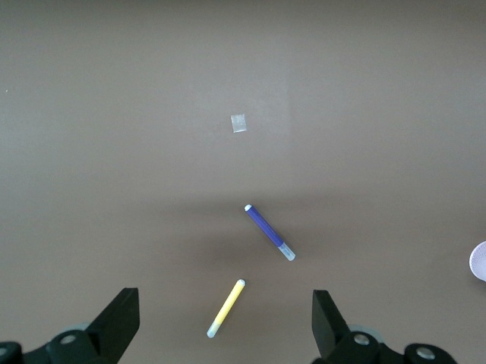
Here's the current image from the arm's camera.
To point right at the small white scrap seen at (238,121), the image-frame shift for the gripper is up.
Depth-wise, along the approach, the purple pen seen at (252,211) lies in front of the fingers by 37.5 centimeters.
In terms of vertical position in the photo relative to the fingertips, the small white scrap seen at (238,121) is further up.
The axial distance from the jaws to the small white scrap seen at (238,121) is 37.4 centimeters.
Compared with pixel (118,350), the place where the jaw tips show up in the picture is higher.
